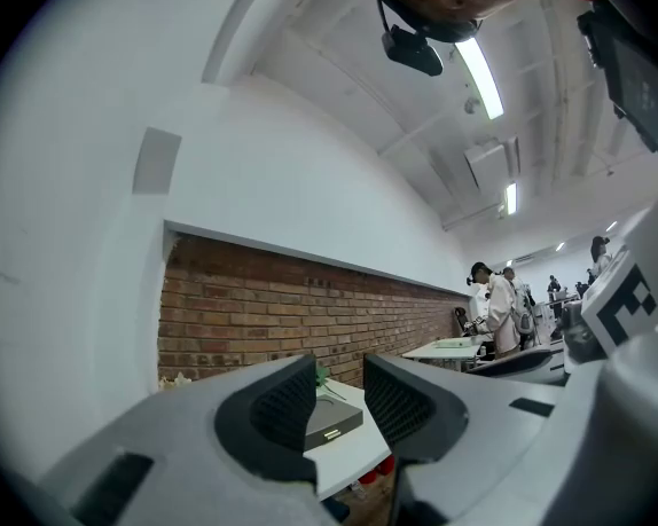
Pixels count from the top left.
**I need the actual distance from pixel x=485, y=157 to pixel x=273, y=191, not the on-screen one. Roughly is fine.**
100 in or so.

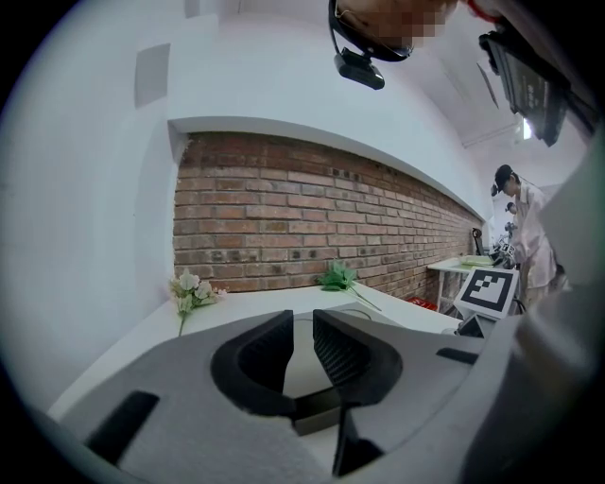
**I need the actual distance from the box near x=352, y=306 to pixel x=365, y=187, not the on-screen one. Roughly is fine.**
27 in or so.

